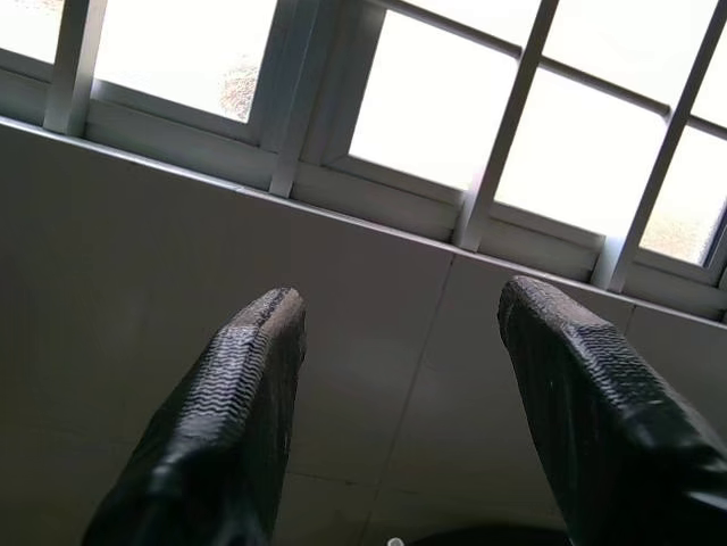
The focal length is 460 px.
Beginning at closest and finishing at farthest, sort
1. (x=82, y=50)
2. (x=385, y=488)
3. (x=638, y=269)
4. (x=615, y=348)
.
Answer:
(x=615, y=348) < (x=82, y=50) < (x=385, y=488) < (x=638, y=269)

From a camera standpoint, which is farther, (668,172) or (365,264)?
(668,172)

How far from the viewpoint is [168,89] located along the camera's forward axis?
1.424 ft

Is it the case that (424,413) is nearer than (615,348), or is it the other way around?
(615,348)

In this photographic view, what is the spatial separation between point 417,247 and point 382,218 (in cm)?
8.5

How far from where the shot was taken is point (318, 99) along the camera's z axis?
0.43 m

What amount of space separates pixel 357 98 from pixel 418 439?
0.34 metres

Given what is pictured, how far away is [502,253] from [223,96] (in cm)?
33.0

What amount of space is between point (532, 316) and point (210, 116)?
42.1cm

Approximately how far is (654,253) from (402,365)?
344mm

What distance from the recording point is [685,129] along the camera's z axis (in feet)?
1.73

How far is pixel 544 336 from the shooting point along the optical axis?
0.08 metres

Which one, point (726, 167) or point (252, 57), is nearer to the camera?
point (252, 57)

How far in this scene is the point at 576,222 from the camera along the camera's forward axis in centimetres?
52.6

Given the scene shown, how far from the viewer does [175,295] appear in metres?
0.37

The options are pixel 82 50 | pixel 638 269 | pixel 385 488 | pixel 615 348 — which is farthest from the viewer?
pixel 638 269

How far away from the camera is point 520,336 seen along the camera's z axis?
0.09m

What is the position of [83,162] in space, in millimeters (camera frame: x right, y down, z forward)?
(-209, -81, 340)

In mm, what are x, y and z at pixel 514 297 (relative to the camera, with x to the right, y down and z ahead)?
(32, 6, 97)

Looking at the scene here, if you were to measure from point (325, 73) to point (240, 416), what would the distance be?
42.4 centimetres

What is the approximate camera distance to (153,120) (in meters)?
0.42

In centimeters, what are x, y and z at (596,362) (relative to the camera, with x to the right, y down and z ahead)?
(3.4, 1.3, 6.6)

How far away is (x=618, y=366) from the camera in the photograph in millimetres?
65
